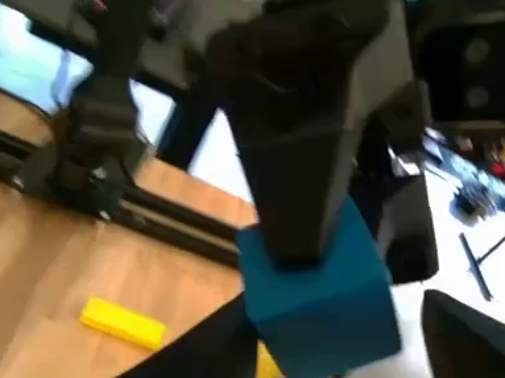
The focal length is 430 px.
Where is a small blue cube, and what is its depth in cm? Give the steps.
Location: (319, 311)
Endpoints: (248, 314), (386, 274)
Span in the image = √((386 − 248)² + (314 − 274)²) = 144 px
Physical span ≈ 3.1 cm
Depth = focal length × physical span / span in the image = 430 × 3.1 / 144 = 9.3 cm
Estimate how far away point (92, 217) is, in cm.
59.1
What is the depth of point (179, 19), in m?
0.947
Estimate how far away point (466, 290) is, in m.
3.216
